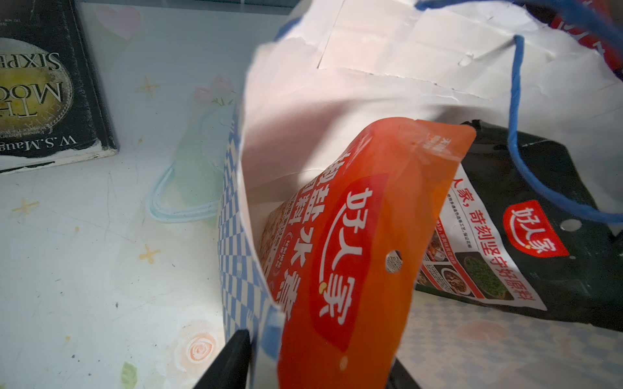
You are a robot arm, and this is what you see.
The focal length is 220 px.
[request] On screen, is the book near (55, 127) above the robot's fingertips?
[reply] yes
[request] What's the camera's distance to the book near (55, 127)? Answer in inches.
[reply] 9.7
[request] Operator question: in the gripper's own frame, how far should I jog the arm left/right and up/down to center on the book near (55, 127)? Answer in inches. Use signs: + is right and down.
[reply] -11.0, -2.1
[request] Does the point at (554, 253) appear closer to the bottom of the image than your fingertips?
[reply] no
